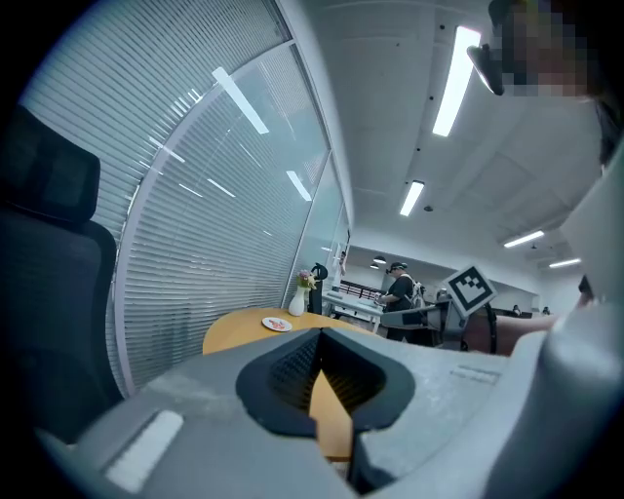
the spot at (410, 193) depth - 243 centimetres
farther one between the spot at (389, 162) and the plate - the spot at (389, 162)
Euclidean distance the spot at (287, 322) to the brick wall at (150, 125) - not in this picture
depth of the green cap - not in view
